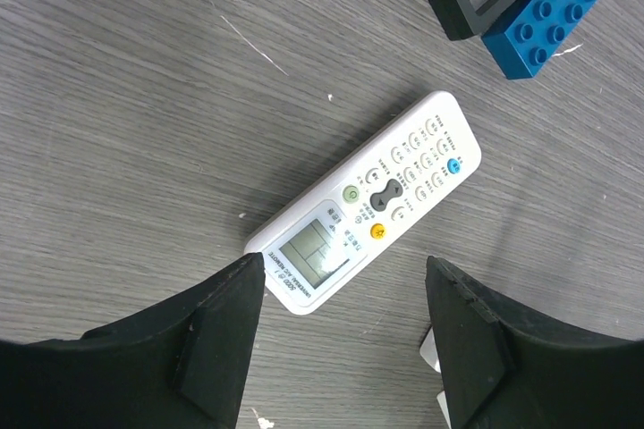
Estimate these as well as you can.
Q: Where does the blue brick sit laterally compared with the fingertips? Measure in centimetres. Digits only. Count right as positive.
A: +9.4
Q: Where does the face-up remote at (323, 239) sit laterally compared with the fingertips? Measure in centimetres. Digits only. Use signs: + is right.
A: -1.0
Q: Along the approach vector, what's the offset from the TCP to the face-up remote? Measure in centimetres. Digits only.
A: 2.9
